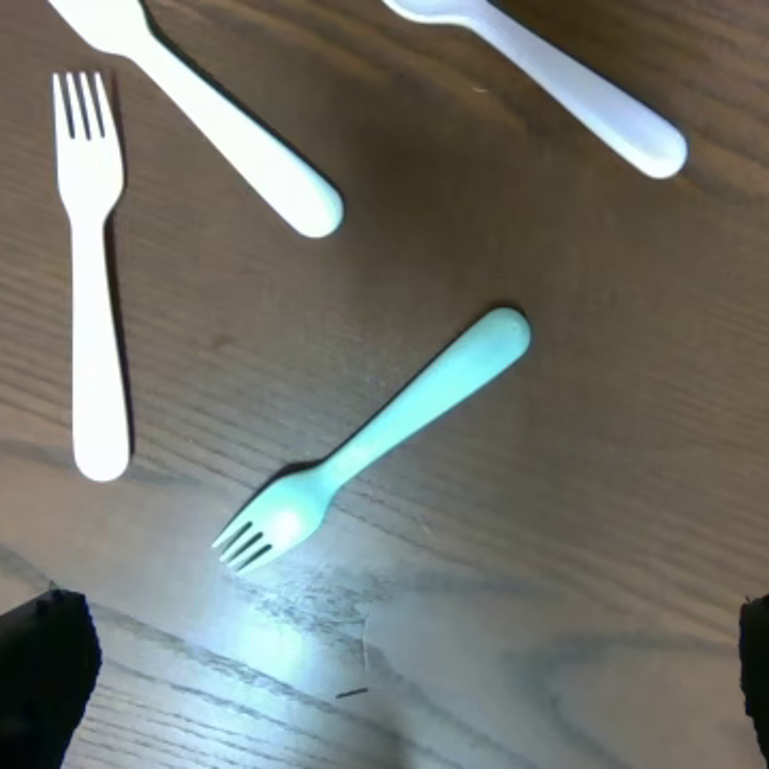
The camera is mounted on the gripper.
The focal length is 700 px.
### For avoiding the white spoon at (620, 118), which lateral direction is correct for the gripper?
left

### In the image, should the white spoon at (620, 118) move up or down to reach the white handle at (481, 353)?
down

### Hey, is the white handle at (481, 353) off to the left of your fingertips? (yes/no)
No.

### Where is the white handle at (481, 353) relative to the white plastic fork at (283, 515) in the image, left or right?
right

